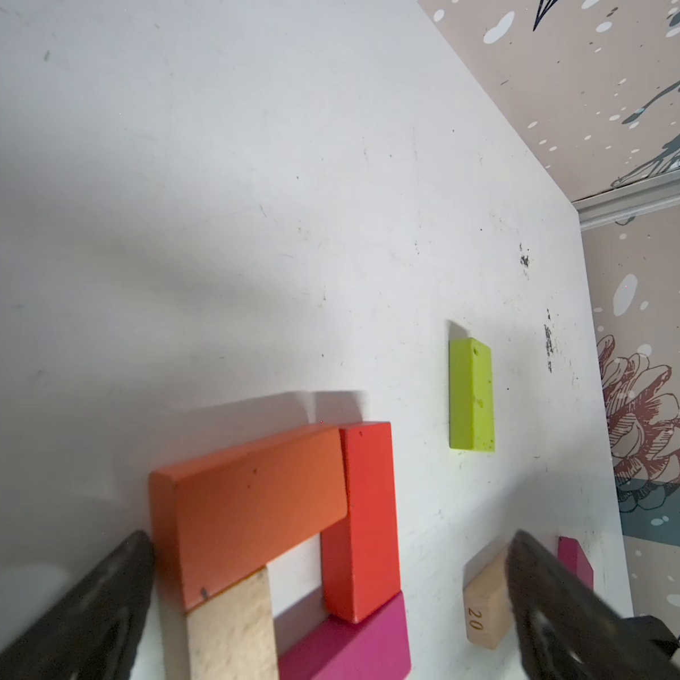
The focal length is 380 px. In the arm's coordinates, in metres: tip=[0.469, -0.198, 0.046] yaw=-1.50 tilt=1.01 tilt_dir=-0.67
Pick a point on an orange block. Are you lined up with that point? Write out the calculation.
Orange block: pixel (239, 504)
Spot straight below the gripper: (273, 532)
Offset right in the image ≈ -0.011 m
Offset up in the image ≈ 0.009 m
Image right, in the arm's axes = (cos(yaw), sin(yaw)) = (cos(-1.50), sin(-1.50)) = (0.071, -0.997)
Image up, in the arm's axes = (-sin(yaw), cos(yaw)) = (0.997, 0.071)
Move = offset right × image right + offset up × image up = -0.011 × (0.071, -0.997) + 0.009 × (0.997, 0.071) = (0.008, 0.012) m
Target = tip + move = (0.469, -0.198) + (0.008, 0.012) = (0.477, -0.186) m
Length of the move = √(0.008² + 0.012²) = 0.014 m
Lined up (within 0.02 m)? 0.014 < 0.02, so yes
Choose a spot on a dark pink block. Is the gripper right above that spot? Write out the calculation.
Dark pink block: pixel (364, 650)
Spot straight below the gripper: (273, 532)
Offset right in the image ≈ 0.041 m
Offset up in the image ≈ -0.043 m
Image right, in the arm's axes = (cos(yaw), sin(yaw)) = (cos(-1.50), sin(-1.50)) = (0.071, -0.997)
Image up, in the arm's axes = (-sin(yaw), cos(yaw)) = (0.997, 0.071)
Move = offset right × image right + offset up × image up = 0.041 × (0.071, -0.997) + (-0.043) × (0.997, 0.071) = (-0.040, -0.044) m
Target = tip + move = (0.469, -0.198) + (-0.040, -0.044) = (0.429, -0.242) m
Length of the move = √((-0.040)² + (-0.044)²) = 0.059 m
Lined up (within 0.02 m)? 0.059 ≥ 0.02, so no
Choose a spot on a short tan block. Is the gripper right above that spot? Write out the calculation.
Short tan block: pixel (488, 615)
Spot straight below the gripper: (273, 532)
Offset right in the image ≈ 0.149 m
Offset up in the image ≈ -0.066 m
Image right, in the arm's axes = (cos(yaw), sin(yaw)) = (cos(-1.50), sin(-1.50)) = (0.071, -0.997)
Image up, in the arm's axes = (-sin(yaw), cos(yaw)) = (0.997, 0.071)
Move = offset right × image right + offset up × image up = 0.149 × (0.071, -0.997) + (-0.066) × (0.997, 0.071) = (-0.055, -0.153) m
Target = tip + move = (0.469, -0.198) + (-0.055, -0.153) = (0.414, -0.351) m
Length of the move = √((-0.055)² + (-0.153)²) = 0.163 m
Lined up (within 0.02 m)? 0.163 ≥ 0.02, so no
